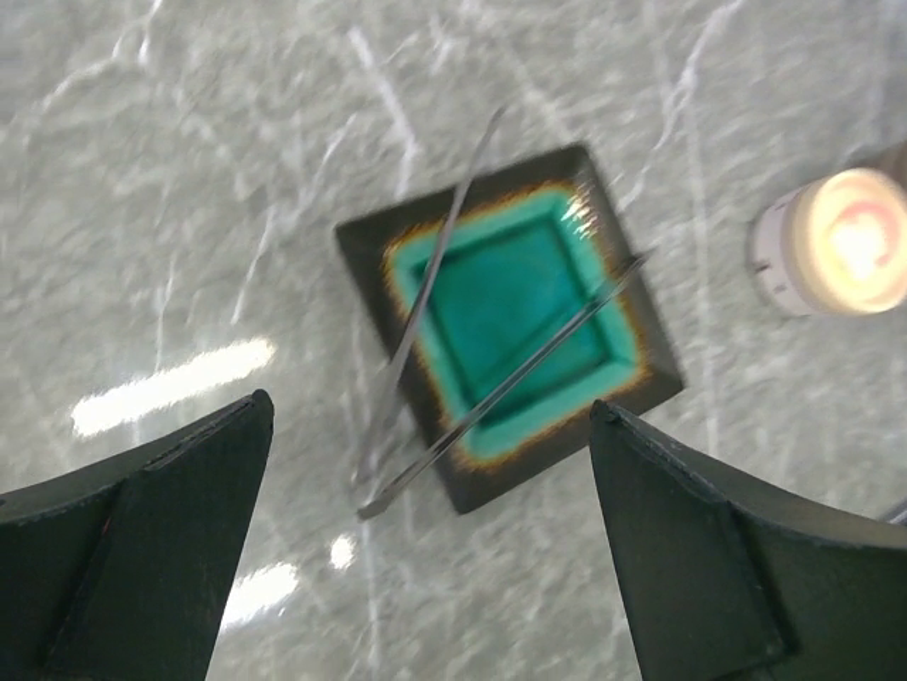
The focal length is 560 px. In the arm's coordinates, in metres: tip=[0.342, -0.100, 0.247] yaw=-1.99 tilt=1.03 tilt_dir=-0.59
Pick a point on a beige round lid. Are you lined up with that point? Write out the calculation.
Beige round lid: pixel (848, 234)
Spot straight below the gripper: (347, 411)
Gap right in the image: about 0.376 m
Gap up in the image: about 0.144 m
Image right, in the arm's axes = (cos(yaw), sin(yaw)) = (cos(-1.99), sin(-1.99)) = (-0.407, -0.913)
Image up, in the arm's axes = (-sin(yaw), cos(yaw)) = (0.913, -0.407)
Move = gap right * image right + gap up * image up = 0.376 * (-0.407, -0.913) + 0.144 * (0.913, -0.407) = (-0.022, -0.402) m
Goal = tip + move = (0.342, -0.100) + (-0.022, -0.402) = (0.320, -0.502) m
Length of the move = sqrt((-0.022)^2 + (-0.402)^2) = 0.403 m
Lined up (within 0.02 m)? 0.403 >= 0.02, so no
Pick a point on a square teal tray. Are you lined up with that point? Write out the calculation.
Square teal tray: pixel (536, 240)
Spot straight below the gripper: (347, 411)
Gap right in the image: about 0.131 m
Gap up in the image: about 0.128 m
Image right, in the arm's axes = (cos(yaw), sin(yaw)) = (cos(-1.99), sin(-1.99)) = (-0.407, -0.913)
Image up, in the arm's axes = (-sin(yaw), cos(yaw)) = (0.913, -0.407)
Move = gap right * image right + gap up * image up = 0.131 * (-0.407, -0.913) + 0.128 * (0.913, -0.407) = (0.064, -0.172) m
Goal = tip + move = (0.342, -0.100) + (0.064, -0.172) = (0.406, -0.272) m
Length of the move = sqrt(0.064^2 + (-0.172)^2) = 0.184 m
Lined up (within 0.02 m)? 0.184 >= 0.02, so no
